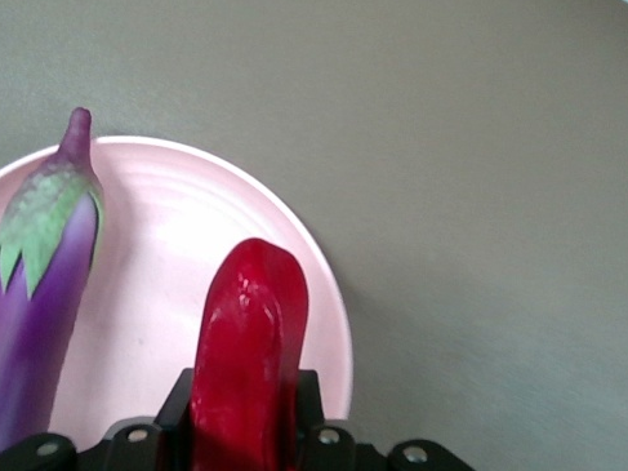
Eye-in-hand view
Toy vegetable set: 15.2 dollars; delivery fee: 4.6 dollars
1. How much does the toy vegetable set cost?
15.2 dollars
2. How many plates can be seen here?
One plate
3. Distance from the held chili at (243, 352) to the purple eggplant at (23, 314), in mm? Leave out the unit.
101
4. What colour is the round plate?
The plate is pink.
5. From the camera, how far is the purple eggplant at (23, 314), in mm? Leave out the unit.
173
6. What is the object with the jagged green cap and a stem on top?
An eggplant
